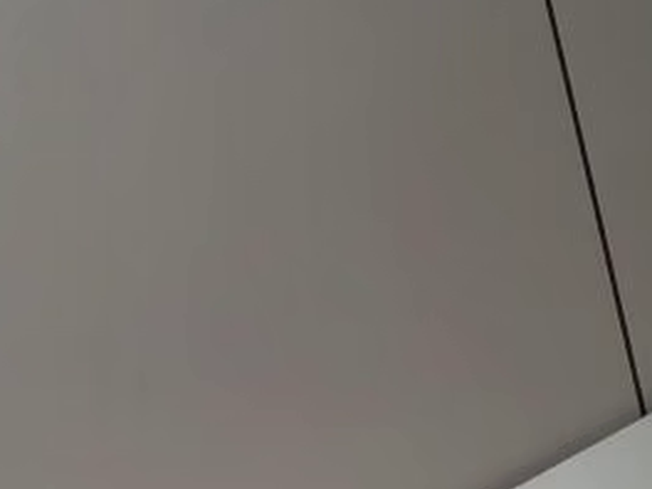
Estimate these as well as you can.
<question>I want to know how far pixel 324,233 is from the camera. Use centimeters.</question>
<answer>Approximately 53.1 cm</answer>
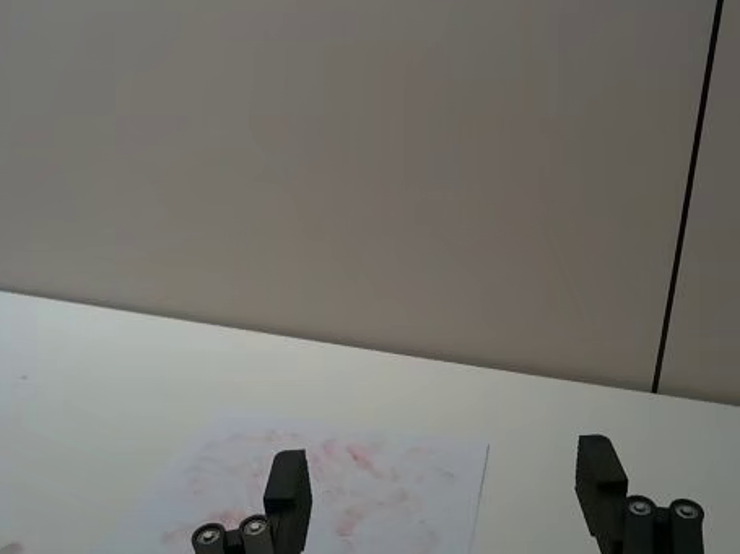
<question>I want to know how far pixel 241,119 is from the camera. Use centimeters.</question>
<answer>Approximately 60.3 cm</answer>
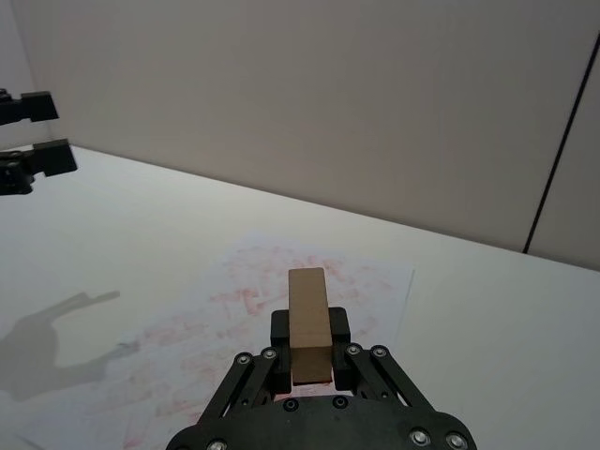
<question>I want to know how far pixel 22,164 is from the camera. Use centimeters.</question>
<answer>Approximately 21.6 cm</answer>
